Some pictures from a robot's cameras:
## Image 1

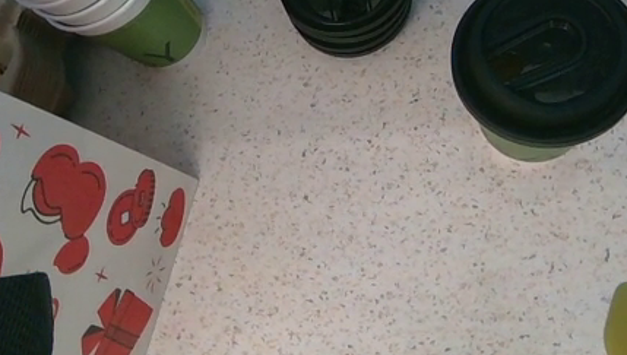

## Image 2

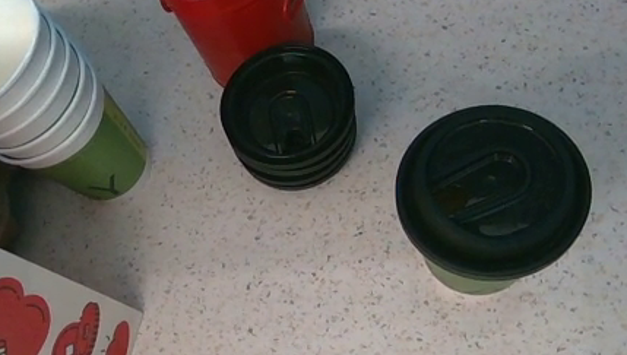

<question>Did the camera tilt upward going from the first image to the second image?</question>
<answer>Yes</answer>
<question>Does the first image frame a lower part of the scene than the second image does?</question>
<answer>Yes</answer>
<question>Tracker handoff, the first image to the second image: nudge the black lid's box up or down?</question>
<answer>Down</answer>
